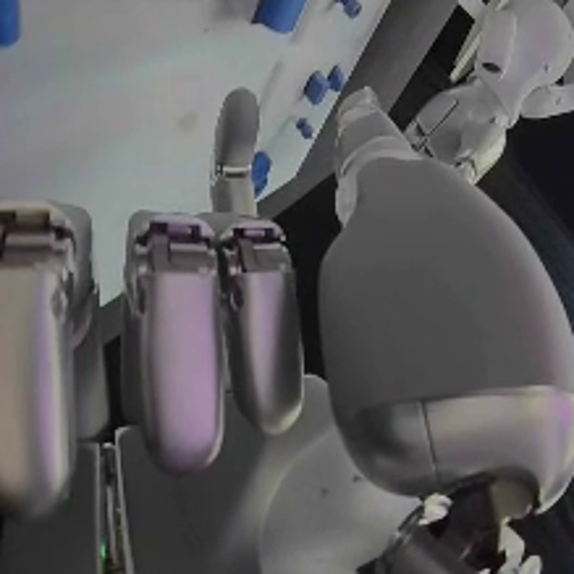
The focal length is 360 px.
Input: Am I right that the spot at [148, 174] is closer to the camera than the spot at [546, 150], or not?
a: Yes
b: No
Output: a
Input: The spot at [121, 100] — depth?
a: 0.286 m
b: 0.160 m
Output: b
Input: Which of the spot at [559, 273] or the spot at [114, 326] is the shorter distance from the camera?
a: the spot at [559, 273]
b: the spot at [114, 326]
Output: b
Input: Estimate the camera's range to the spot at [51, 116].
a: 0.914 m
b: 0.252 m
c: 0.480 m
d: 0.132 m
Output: d
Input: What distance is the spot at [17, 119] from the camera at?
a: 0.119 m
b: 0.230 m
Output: a
